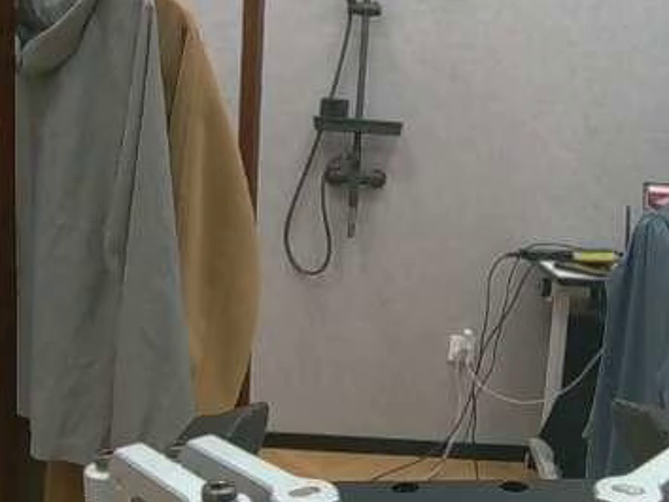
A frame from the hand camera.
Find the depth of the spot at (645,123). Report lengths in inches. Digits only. 93.0
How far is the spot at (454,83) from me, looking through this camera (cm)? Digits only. 239.0
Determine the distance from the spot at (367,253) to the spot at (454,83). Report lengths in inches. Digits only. 24.6
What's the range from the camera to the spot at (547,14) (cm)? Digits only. 233.9
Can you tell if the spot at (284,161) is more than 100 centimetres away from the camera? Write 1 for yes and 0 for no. 1
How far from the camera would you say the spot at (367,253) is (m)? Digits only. 2.483
